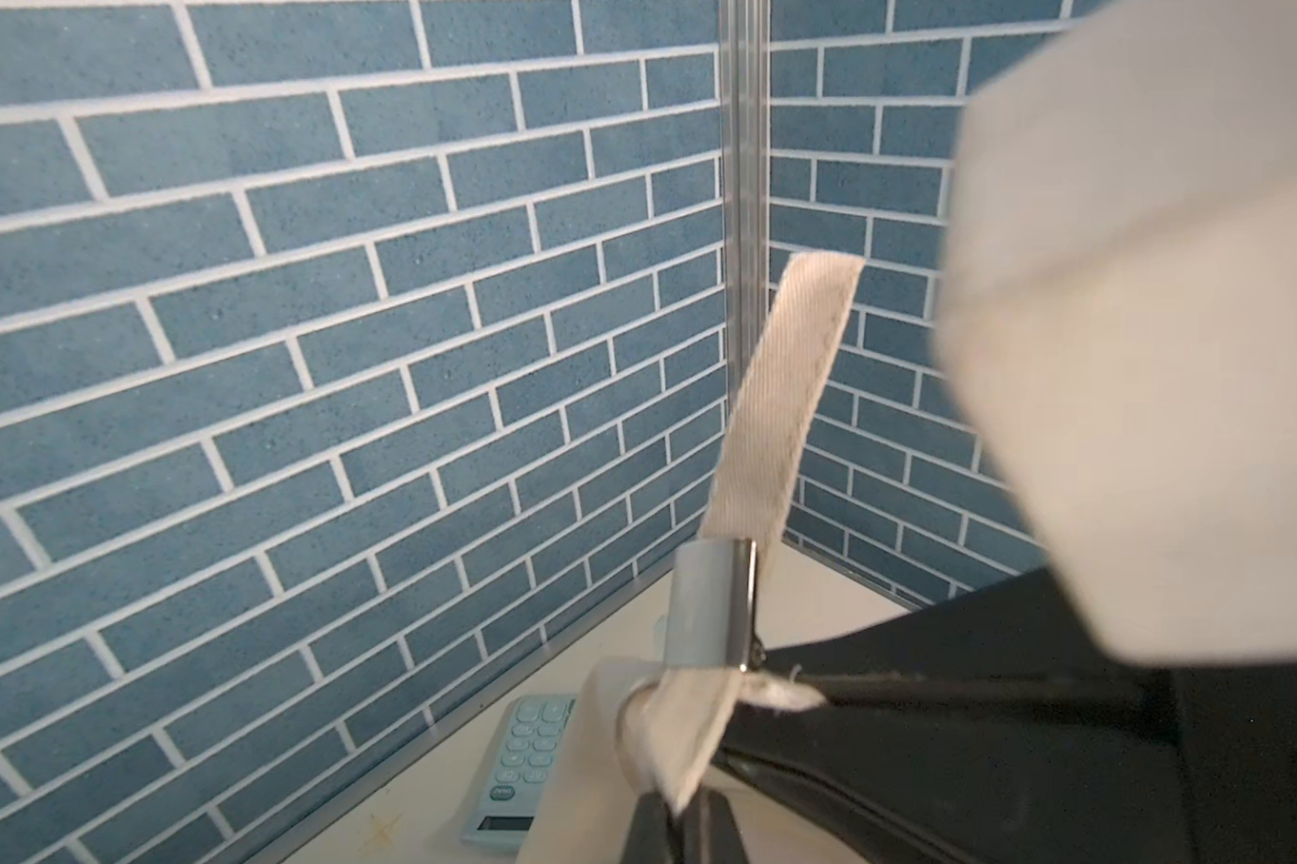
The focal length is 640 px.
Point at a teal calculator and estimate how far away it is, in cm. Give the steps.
Location: (520, 755)
Edges: (490, 848), (545, 694)
Span in the image = √((545 - 490)² + (848 - 694)²) = 164 px
Actual span ≈ 12.3 cm
Depth = focal length · actual span / span in the image = 640 · 12.3 / 164 = 48.0 cm
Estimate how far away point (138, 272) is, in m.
0.344
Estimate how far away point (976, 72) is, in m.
0.472
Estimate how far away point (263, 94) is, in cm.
36.2
